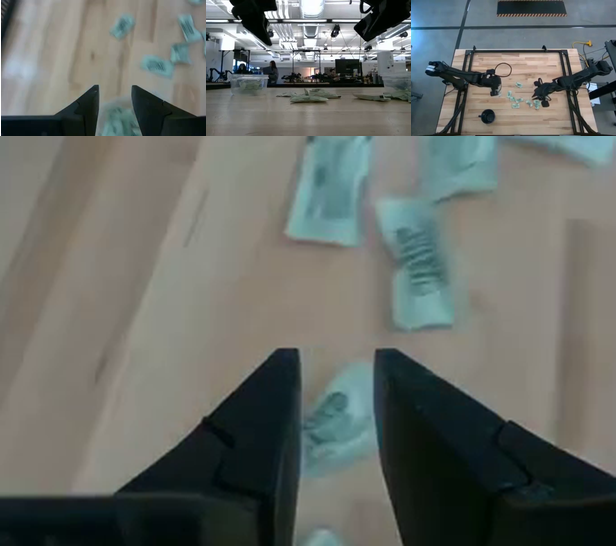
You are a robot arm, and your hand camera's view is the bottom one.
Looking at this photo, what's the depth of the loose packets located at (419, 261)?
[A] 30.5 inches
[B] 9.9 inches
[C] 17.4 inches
[B]
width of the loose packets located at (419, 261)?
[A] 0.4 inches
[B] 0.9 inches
[B]
